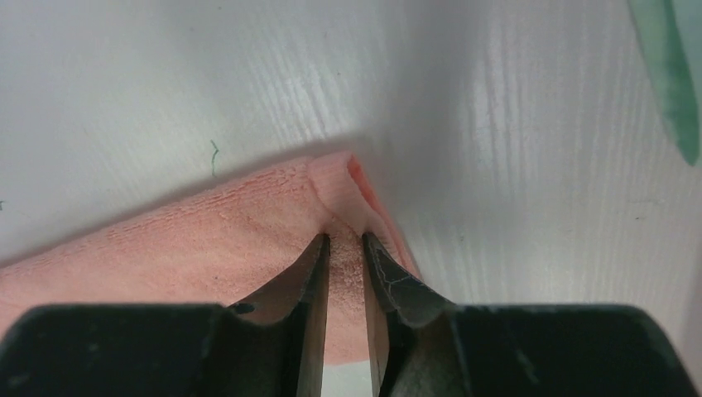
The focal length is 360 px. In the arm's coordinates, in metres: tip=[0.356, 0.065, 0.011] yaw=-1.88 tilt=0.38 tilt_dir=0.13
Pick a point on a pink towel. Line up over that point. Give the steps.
Pink towel: at (198, 251)
Where the gripper would land: (345, 239)
Error right in the image ≈ -0.072 m
Error up in the image ≈ -0.018 m
Image right, in the arm's axes = (cos(yaw), sin(yaw)) = (cos(-1.88), sin(-1.88)) = (-0.304, -0.953)
Image up, in the arm's axes = (-sin(yaw), cos(yaw)) = (0.953, -0.304)
Move = error right * image right + error up * image up = -0.072 * (-0.304, -0.953) + (-0.018) * (0.953, -0.304) = (0.005, 0.074) m
New position = tip + move = (0.356, 0.065) + (0.005, 0.074) = (0.361, 0.139) m
Distance to move = sqrt(0.005^2 + 0.074^2) = 0.074 m
Lined up before moving (within 0.02 m)? 0.074 >= 0.02, so no
